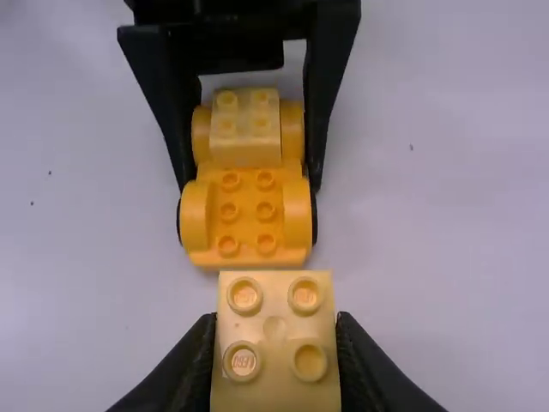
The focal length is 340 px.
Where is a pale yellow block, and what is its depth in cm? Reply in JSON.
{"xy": [244, 132], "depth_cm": 15.1}
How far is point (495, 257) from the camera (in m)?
0.159
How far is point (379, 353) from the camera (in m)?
0.070
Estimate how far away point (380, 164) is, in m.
0.187
